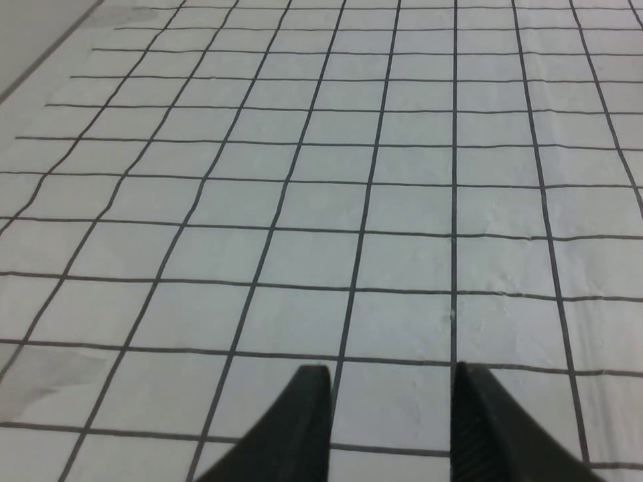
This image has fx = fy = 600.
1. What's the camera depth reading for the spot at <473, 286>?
10.5 inches.
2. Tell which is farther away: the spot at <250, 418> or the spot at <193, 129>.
The spot at <193, 129>.
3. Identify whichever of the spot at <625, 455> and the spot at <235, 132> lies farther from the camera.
The spot at <235, 132>.
